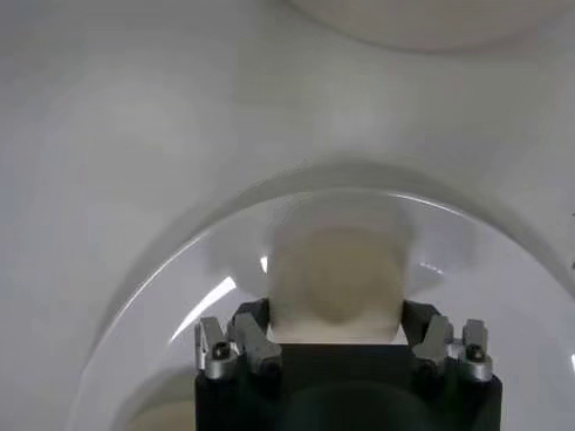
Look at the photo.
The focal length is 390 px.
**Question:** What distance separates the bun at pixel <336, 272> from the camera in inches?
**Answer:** Approximately 8.9 inches.

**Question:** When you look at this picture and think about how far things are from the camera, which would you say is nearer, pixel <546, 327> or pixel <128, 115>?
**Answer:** Pixel <546, 327>.

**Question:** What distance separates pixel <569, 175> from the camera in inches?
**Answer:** Approximately 9.4 inches.

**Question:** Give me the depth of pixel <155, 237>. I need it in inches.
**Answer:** Approximately 9.9 inches.

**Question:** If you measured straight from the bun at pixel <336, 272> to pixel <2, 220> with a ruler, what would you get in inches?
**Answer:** Approximately 8.5 inches.

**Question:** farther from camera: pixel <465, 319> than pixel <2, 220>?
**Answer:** Nope.

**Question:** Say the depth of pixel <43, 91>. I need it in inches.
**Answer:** Approximately 10.6 inches.

